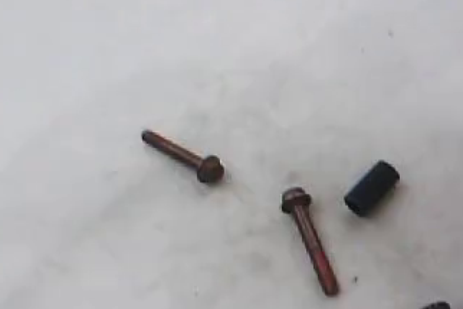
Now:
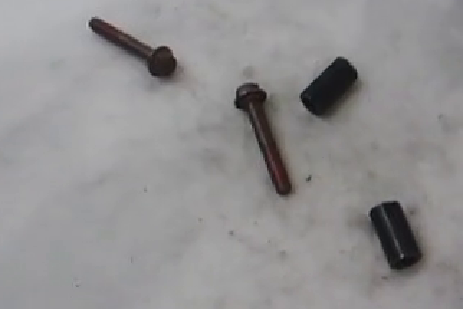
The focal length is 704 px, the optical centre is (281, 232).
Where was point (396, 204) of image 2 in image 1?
[444, 305]
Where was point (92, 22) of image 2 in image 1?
[144, 134]
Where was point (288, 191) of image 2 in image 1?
[335, 293]
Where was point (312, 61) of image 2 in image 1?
[355, 164]
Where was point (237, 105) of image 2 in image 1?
[284, 209]
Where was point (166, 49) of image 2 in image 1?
[214, 158]
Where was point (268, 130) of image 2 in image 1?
[313, 232]
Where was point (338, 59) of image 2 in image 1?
[380, 162]
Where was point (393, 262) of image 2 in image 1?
out of view
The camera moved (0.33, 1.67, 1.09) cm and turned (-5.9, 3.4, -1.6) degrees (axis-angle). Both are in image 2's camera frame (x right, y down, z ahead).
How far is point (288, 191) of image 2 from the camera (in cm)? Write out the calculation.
In image 1: (335, 293)
Lens distortion: small
Corrected for the turn = (335, 293) rotated by (5.9, -3.4, 1.6) degrees = (292, 221)
Disparity in y = 221 - 191 = 30 px
Pixels from centre = 221 - 232 = -11 px
Depth = (focal length * move down - pixels from centre * move ahead) / disparity = (704 * 1.67 - (-11) * 1.09) / 30 = (1175.68 - (-11.99)) / 30 = 1187.67 / 30 = 39.6 cm
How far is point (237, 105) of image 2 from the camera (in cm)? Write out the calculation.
In image 1: (284, 209)
Lens distortion: small
Corrected for the turn = (284, 209) rotated by (5.9, -3.4, 1.6) degrees = (244, 135)
Disparity in y = 135 - 105 = 30 px
Pixels from centre = 135 - 232 = -97 px
Depth = (focal length * move down - pixels from centre * move ahead) / disparity = (704 * 1.67 - (-97) * 1.09) / 30 = (1175.68 - (-105.73)) / 30 = 1281.41 / 30 = 42.7 cm
